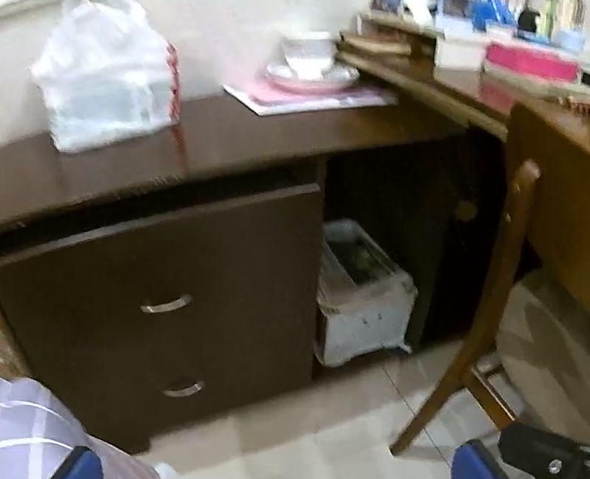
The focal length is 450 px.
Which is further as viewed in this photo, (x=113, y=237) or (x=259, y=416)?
(x=259, y=416)

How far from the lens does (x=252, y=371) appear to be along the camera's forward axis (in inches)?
36.47

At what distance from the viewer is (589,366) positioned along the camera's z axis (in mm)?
627

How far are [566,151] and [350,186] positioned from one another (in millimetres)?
823

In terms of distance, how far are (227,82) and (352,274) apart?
1.783 ft

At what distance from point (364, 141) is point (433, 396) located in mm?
496

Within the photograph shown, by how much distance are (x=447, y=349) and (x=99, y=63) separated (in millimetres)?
1106

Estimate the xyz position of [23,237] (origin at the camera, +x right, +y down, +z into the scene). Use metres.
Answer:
(-0.399, -0.018, 0.590)

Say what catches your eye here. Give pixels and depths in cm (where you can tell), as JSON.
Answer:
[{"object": "white plastic bag", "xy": [106, 71], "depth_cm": 69.2}, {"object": "pale tiled floor", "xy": [331, 466], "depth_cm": 90.7}, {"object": "wooden chair", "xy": [508, 303]}, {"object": "dark brown drawer cabinet", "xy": [161, 289], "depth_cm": 71.4}]

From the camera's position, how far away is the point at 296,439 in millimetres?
964

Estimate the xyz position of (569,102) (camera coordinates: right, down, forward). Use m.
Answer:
(0.514, -0.284, 0.722)

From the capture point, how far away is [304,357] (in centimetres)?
96.5

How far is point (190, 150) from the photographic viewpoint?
0.713m

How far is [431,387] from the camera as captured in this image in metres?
1.094

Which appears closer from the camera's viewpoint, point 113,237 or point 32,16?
point 113,237

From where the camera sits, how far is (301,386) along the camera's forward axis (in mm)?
1026

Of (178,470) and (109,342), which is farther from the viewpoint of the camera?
(178,470)

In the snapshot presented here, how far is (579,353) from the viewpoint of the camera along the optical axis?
2.142 feet
